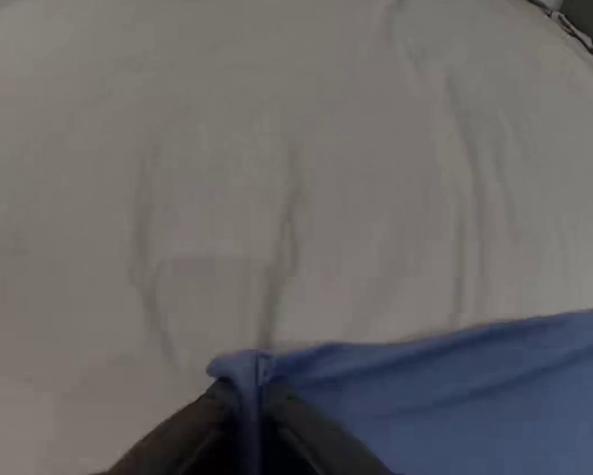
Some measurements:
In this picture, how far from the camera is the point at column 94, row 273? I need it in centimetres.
12.0
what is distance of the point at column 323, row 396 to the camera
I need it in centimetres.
12.2
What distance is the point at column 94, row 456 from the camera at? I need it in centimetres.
8.7
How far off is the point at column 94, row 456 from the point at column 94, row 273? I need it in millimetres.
77
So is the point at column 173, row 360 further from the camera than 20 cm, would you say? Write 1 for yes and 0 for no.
0
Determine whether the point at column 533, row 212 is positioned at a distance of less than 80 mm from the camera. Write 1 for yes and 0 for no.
0
